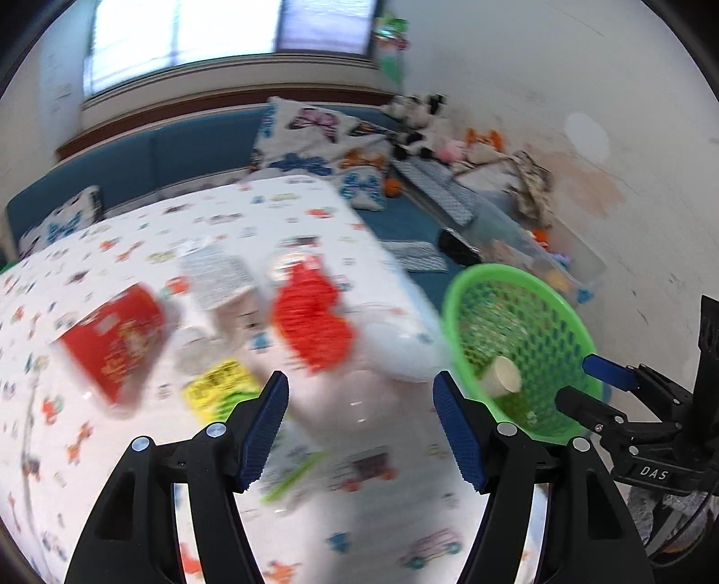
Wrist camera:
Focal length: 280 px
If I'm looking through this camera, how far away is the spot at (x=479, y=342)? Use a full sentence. The camera's distance to the spot at (x=479, y=342) comes out to 47.6 centimeters.
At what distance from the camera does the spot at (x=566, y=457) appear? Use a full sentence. From the viewpoint of this photo, the spot at (x=566, y=457) is 5.6 centimeters away.
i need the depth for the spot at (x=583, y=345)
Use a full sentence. In camera coordinates, the spot at (x=583, y=345) has a depth of 31.6 centimeters.
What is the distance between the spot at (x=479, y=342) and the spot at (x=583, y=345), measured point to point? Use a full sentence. The actual distance between the spot at (x=479, y=342) and the spot at (x=583, y=345) is close to 19.9 centimeters.
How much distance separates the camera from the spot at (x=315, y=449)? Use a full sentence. By my estimate, the spot at (x=315, y=449) is 15.5 centimeters from the camera.
